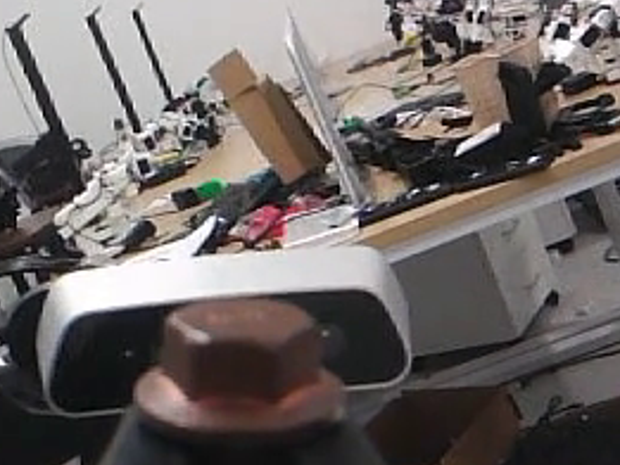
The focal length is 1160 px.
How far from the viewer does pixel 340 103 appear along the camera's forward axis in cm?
343.0

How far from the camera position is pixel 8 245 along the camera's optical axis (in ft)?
8.80

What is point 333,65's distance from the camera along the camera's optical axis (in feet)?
16.42

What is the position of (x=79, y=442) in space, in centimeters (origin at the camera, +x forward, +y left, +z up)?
(26.5, 5.3, -4.8)

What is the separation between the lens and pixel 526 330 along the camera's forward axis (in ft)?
10.54

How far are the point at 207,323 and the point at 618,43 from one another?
1.95 meters

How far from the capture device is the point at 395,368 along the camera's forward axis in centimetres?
23.5

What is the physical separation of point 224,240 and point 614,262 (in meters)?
1.68

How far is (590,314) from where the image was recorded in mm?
3154

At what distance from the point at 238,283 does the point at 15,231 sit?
2.62m

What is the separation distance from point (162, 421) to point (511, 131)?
1810 mm

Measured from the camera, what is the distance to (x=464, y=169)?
187.2 cm

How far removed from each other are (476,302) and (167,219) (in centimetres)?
98.6

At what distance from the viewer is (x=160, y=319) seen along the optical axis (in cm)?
22.6

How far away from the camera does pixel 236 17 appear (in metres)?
5.07

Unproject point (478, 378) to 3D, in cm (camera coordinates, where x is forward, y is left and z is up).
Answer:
(302.9, -42.8, -37.1)

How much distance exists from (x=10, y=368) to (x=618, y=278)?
319.5 cm

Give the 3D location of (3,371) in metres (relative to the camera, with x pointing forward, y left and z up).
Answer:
(0.269, 0.071, -0.032)
